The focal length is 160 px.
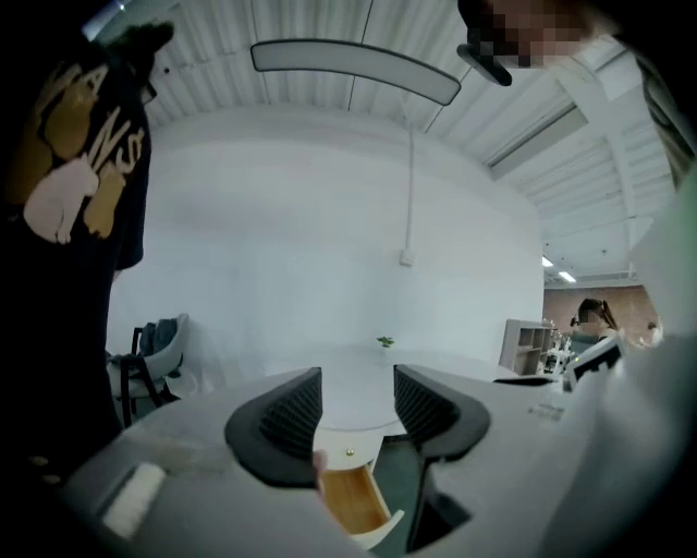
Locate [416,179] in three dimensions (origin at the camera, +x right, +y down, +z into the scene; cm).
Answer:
(45.2, -76.7, 103.2)

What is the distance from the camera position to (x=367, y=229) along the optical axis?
0.953 metres

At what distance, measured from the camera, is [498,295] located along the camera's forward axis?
112.8 cm

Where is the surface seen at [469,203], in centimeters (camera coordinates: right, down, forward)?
(96.0, -67.6, 111.6)

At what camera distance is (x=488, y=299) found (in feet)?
3.616

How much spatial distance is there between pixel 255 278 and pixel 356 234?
0.634m

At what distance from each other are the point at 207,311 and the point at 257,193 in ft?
2.553

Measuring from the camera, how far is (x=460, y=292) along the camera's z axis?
3.447ft

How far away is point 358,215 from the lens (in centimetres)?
94.7

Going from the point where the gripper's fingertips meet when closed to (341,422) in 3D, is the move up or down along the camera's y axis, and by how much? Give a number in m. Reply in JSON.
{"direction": "down", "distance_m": 0.267}

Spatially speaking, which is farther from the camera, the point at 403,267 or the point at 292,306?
the point at 403,267

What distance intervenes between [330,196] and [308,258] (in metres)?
0.408

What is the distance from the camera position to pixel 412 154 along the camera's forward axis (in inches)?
40.96

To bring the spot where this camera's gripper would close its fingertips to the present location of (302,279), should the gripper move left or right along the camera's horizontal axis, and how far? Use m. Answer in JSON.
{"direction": "left", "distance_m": 0.297}

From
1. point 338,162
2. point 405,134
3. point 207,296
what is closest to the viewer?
point 207,296

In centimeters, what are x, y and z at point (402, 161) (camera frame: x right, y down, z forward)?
(35.4, -90.8, 102.0)

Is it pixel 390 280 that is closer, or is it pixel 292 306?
pixel 292 306

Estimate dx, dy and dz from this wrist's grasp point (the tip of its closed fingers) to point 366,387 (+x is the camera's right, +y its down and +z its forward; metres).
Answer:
(0.034, 0.305, 0.403)

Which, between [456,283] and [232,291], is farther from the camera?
[456,283]

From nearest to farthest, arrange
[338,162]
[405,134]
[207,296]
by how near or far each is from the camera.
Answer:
[207,296] < [338,162] < [405,134]

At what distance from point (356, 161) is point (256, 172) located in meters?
0.668

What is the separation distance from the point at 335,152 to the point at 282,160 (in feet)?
1.192

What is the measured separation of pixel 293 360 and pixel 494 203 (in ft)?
6.899

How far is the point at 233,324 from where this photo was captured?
0.806 m

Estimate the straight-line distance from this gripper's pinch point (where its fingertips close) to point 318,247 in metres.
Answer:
0.859

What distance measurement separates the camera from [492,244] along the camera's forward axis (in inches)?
44.97

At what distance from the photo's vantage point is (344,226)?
3.051 ft
